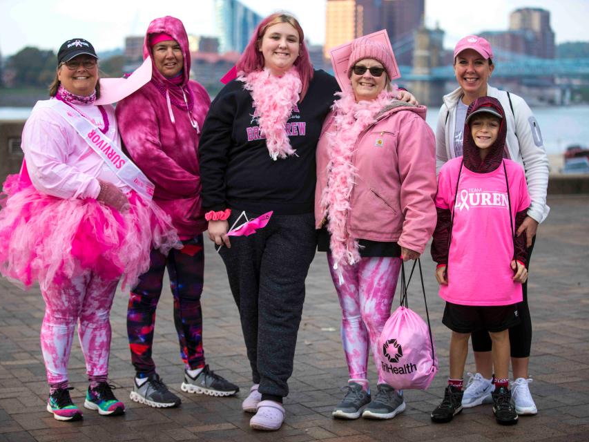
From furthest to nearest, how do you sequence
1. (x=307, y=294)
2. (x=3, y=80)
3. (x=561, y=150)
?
(x=561, y=150) > (x=3, y=80) > (x=307, y=294)

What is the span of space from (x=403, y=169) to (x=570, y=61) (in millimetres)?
35857

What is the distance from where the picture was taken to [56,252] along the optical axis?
403cm

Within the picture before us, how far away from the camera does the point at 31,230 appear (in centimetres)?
410

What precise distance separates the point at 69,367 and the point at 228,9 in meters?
30.6

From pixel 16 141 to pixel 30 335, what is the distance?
6.37m

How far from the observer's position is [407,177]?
13.5ft

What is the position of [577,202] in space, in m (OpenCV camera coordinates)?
(4.75, -0.31, 14.31)

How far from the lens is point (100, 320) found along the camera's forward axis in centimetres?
441

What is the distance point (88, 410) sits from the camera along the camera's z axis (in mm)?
4490

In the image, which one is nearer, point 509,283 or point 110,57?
point 509,283

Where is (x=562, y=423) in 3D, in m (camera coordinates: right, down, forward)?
(1.32, 1.00, 4.21)

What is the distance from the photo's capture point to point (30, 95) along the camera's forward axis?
18.2m

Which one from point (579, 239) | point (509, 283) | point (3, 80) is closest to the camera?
point (509, 283)

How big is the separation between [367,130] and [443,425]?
4.95 ft

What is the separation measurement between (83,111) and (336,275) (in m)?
1.52

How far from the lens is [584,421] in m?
4.22

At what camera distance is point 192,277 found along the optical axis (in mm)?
4682

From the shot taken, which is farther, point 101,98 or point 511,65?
point 511,65

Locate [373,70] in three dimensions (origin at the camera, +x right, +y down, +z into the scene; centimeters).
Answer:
(40, -75, 425)

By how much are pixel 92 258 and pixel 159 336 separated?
2025 millimetres

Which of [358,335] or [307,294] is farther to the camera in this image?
[307,294]

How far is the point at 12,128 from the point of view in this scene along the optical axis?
11742 mm
